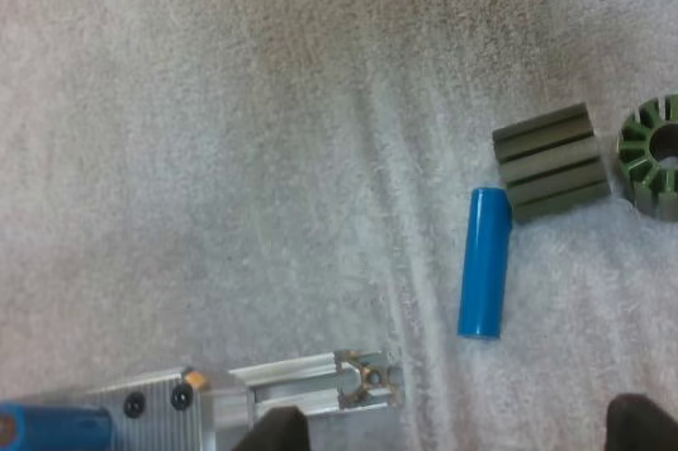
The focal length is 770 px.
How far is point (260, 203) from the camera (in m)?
0.385
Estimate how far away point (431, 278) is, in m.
0.348
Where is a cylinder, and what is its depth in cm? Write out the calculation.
Position in the image: (488, 221)
Opposite edges: (478, 337), (493, 189)
Span in the image = sqrt((493 - 478)**2 + (337 - 189)**2) = 149 px
True span ~ 6.3 cm
Distance from the camera = focal length * true span / span in the image = 770 * 6.3 / 149 = 32.6 cm
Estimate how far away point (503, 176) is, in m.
0.312
